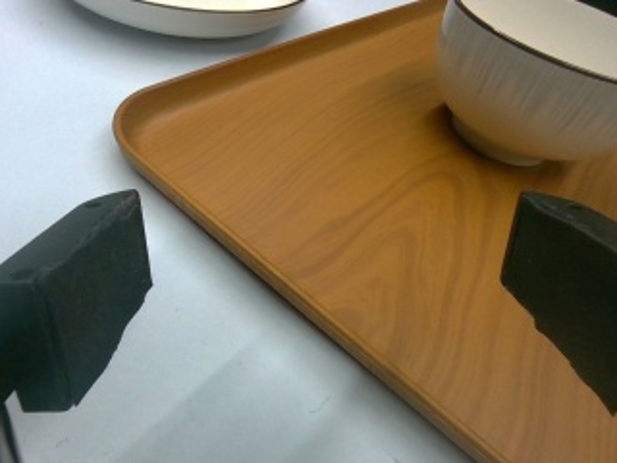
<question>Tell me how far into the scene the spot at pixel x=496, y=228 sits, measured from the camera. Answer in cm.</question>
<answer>18.9</answer>
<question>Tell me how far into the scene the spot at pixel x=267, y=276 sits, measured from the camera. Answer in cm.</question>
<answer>13.9</answer>
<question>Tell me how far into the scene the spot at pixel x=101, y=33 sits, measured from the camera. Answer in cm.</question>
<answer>23.4</answer>
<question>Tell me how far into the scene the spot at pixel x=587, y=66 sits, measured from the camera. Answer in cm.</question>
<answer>23.8</answer>
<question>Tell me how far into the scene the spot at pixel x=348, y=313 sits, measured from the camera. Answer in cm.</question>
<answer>14.2</answer>
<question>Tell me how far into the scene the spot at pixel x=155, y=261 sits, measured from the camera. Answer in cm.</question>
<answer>14.2</answer>
